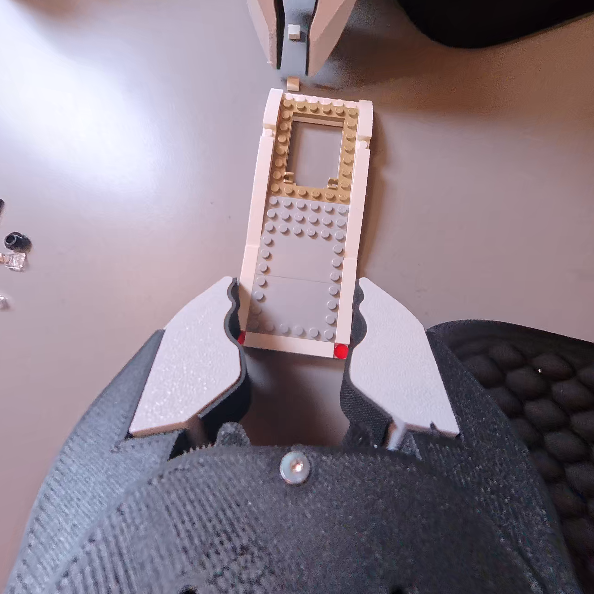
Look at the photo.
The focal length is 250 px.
How far into the scene is the point at (268, 53), counting from the camera (inches)? Digits only.
Answer:
6.0
What is the distance between the camera and the point at (206, 131) (inches)? Digits only.
Answer:
6.3
What's the length of the vector from the point at (206, 131) to the point at (377, 219) (inches)? Digits only.
Answer:
4.8
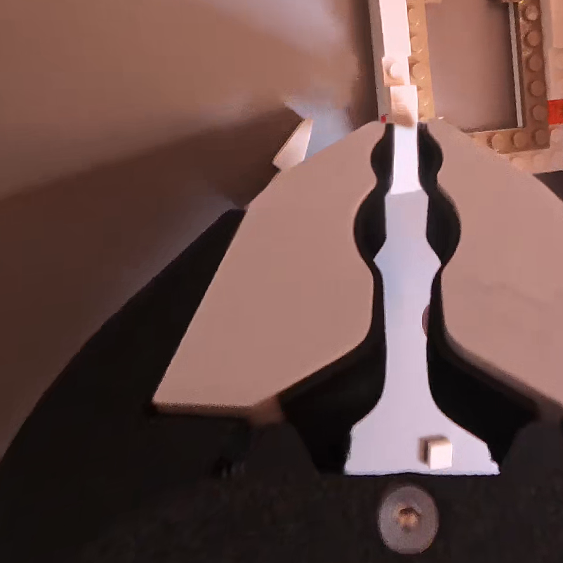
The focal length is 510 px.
How far into the scene is the point at (16, 295), counting from the camera (inches)? Digits only.
Answer:
6.1
What is the distance between the camera and the point at (463, 545) (inches)? Digits only.
Answer:
2.0
What's the length of the vector from the point at (16, 295) to the point at (2, 327) (inches)? Digits only.
Answer:
0.3
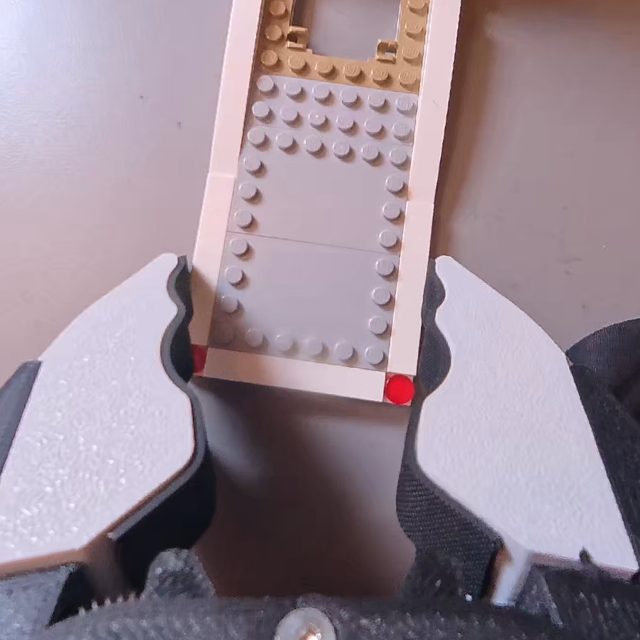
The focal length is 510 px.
How far into the scene is the point at (322, 433), counting from the camera (inches)? Digits only.
Answer:
5.6
What is the distance between the camera and the point at (99, 636) (inches)? Digits only.
Answer:
2.0
What's the length of the vector from the point at (592, 487) to the point at (99, 636) (inches)? Digits only.
Answer:
2.5
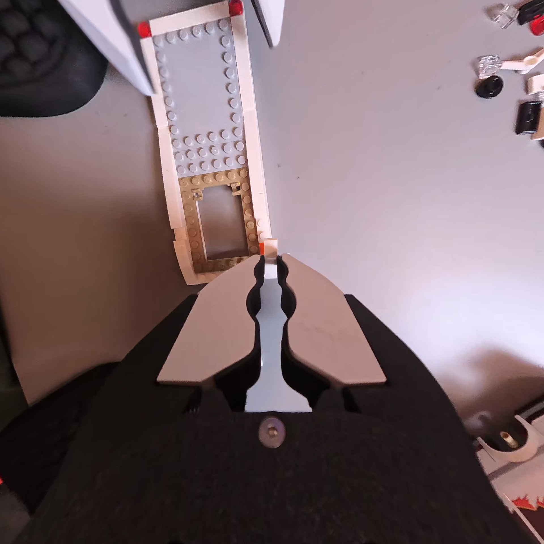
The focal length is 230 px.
How far into the scene is the point at (329, 55), counting from the camera (inches)? Digits only.
Answer:
5.3
What is the distance between the camera and the point at (234, 6) (inches)? Digits only.
Answer:
5.0
What's the length of the vector from the point at (329, 55) to the point at (346, 272) (inches)? Digits only.
Answer:
5.1
